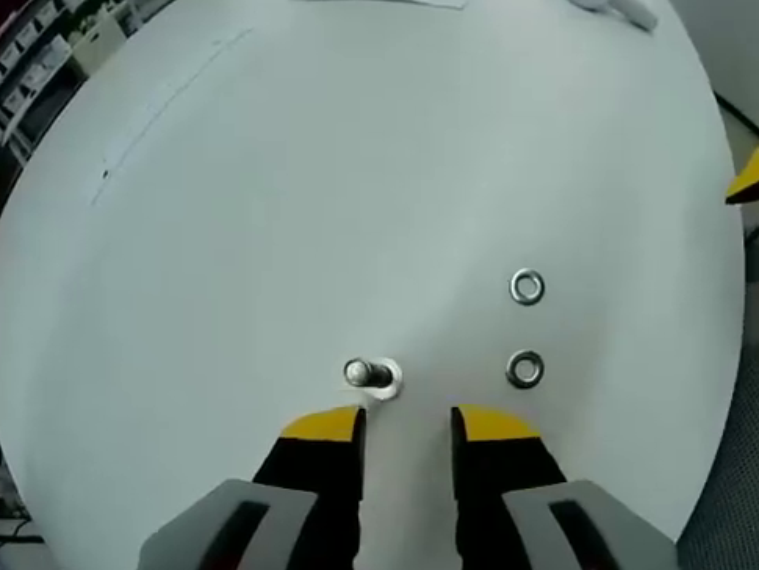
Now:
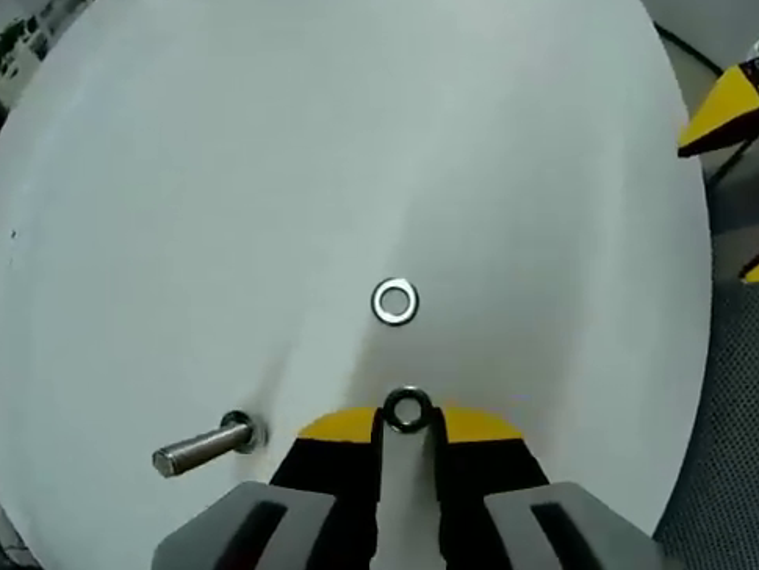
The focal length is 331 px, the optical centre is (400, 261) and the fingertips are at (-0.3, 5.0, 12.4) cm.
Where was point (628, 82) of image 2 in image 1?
[689, 144]
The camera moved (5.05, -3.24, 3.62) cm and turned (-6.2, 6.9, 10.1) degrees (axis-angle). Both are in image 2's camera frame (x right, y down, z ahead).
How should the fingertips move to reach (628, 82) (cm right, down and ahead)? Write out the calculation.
Match in image 1: (689, 144)
Lens distortion: too large to triangulate
Estimated depth ≈ 16.7 cm
Right of the camera ≈ 16.1 cm
Down from the camera ≈ -12.7 cm
From the fingertips = (right, down, depth) − fingertips = (16.1, -12.7, 16.7) − (-0.3, 5.0, 12.4) = (16.4, -17.7, 4.3) cm
Between the fingers? no
